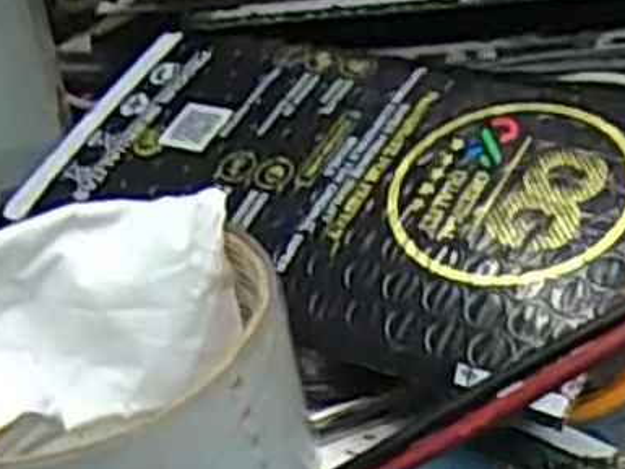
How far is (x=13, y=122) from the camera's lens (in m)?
0.400

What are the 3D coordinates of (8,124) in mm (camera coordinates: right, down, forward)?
(-106, -38, 401)

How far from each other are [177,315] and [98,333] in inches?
0.64

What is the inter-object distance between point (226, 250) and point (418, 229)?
45 mm

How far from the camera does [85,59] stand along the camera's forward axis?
0.447m

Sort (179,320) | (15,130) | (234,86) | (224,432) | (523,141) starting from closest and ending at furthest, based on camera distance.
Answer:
(224,432) < (179,320) < (523,141) < (234,86) < (15,130)

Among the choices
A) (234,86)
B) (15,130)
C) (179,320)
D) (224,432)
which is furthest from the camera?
(15,130)

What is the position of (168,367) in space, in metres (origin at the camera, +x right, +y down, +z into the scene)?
(-0.030, 0.028, 0.229)

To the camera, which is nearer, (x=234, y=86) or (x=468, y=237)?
(x=468, y=237)

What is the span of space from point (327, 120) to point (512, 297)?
0.259 feet

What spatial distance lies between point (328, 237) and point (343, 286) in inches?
0.59

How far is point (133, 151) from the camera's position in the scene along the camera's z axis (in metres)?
0.308

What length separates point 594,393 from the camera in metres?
0.252

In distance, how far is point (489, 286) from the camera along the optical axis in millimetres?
235

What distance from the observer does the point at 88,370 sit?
0.225 m

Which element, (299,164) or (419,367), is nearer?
(419,367)

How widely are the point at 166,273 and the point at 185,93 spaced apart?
4.28 inches

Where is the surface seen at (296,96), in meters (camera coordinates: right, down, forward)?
(-0.004, -0.036, 0.297)

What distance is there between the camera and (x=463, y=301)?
0.772 feet

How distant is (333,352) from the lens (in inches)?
9.54

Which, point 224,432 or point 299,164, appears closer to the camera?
point 224,432

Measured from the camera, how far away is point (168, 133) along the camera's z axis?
1.015 ft

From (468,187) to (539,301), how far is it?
37 mm
